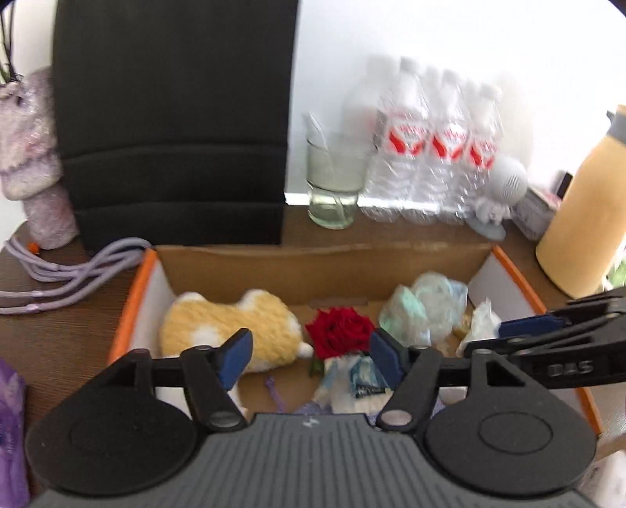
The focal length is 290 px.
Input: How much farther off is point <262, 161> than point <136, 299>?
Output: 87 mm.
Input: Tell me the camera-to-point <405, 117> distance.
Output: 305 mm.
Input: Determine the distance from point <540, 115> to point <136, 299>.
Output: 611 mm.
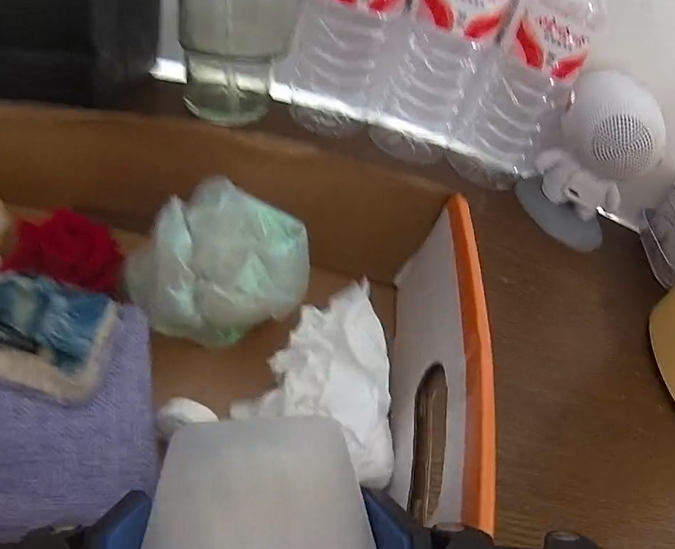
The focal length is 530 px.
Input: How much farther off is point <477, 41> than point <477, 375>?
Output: 142 mm.
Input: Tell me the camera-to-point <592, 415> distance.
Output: 274 mm.
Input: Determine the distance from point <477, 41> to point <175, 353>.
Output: 268 mm.
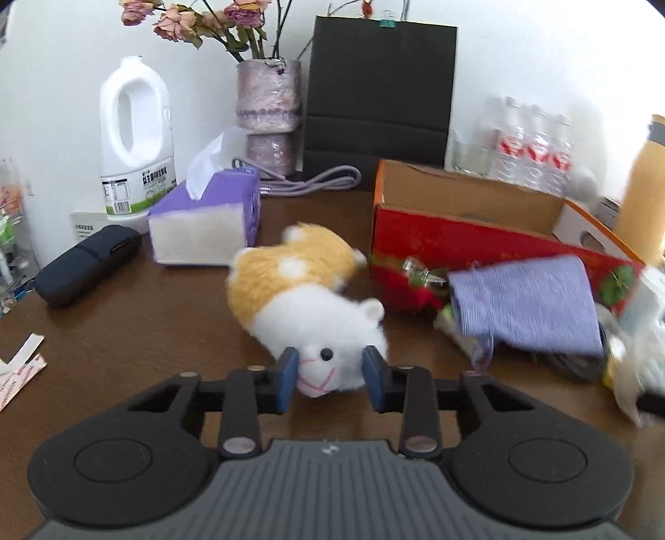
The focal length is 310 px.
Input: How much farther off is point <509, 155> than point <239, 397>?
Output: 424 mm.
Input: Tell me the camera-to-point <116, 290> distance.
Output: 252 mm.
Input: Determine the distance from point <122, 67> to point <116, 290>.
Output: 277 mm.
